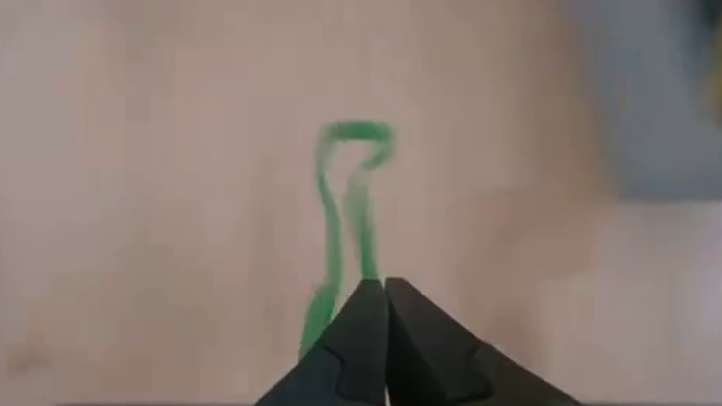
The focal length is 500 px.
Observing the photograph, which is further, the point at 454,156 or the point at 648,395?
the point at 648,395

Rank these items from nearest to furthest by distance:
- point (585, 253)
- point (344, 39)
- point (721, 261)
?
1. point (344, 39)
2. point (585, 253)
3. point (721, 261)

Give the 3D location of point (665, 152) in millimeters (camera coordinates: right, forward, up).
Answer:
(143, 248, 24)

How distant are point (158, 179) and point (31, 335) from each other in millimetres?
76

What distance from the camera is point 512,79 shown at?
0.874 ft

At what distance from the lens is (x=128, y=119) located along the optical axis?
198 millimetres

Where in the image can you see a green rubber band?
(354, 219)

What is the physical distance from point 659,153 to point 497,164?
0.245 feet

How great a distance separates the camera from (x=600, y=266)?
0.901 ft

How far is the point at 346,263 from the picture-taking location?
8.84 inches

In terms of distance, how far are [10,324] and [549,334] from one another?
0.243m

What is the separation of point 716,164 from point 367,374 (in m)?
0.224

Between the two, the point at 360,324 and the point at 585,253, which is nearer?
the point at 360,324

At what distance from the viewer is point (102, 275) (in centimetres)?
18.8

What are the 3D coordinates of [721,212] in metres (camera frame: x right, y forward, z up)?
(0.210, 0.309, -0.006)

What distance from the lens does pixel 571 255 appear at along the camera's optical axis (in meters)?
0.269

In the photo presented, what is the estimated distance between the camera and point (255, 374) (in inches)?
8.06

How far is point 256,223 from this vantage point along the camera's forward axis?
21.2 cm
